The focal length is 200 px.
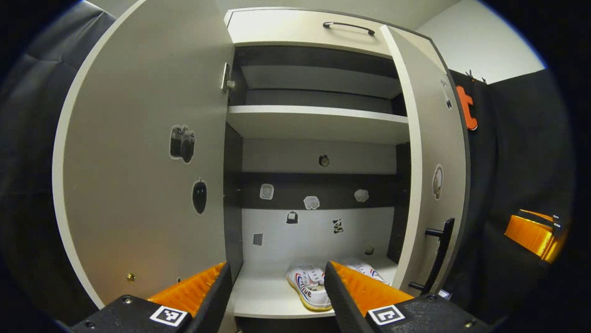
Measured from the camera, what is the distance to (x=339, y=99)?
598 mm

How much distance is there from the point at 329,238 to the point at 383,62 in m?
0.562

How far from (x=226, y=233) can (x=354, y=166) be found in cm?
42.0

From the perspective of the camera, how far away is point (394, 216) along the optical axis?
0.582 metres

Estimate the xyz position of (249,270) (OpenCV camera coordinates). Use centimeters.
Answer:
(-12.9, 34.5, 50.3)

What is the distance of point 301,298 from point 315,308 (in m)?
0.049

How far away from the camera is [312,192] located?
57.9 centimetres

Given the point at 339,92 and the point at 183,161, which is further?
the point at 339,92

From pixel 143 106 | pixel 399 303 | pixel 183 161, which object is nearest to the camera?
pixel 399 303

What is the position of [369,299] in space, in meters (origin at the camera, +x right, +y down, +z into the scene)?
(0.043, 0.080, 0.081)

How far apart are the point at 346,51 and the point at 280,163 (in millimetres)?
386

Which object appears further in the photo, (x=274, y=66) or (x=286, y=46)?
(x=274, y=66)

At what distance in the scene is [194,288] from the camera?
0.287 ft

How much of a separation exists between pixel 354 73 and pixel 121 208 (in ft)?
1.715

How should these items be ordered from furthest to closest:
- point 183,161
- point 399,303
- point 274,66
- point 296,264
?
point 296,264 > point 274,66 > point 183,161 > point 399,303

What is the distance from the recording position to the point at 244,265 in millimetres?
531

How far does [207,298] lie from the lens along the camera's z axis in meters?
0.079

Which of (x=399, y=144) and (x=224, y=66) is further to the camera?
(x=399, y=144)

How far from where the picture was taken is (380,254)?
0.583 metres

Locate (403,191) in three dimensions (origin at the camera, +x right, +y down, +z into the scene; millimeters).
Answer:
(335, 82, 548)

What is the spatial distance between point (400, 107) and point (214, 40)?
21.80 inches

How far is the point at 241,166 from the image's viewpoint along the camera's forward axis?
556mm

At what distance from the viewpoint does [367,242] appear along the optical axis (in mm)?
582
